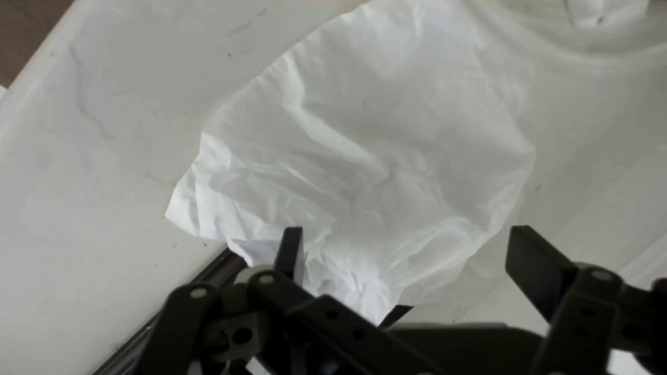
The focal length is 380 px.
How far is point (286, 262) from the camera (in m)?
0.128
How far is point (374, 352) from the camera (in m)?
0.077
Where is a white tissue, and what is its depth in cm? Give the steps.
Location: (367, 149)
Edges: (254, 79), (507, 215)
Size in the image = sqrt((507 - 254)^2 + (215 - 79)^2) = 287 px
Real size ≈ 13.4 cm
Distance = focal length * real size / size in the image = 380 * 13.4 / 287 = 17.7 cm
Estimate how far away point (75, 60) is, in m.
0.136
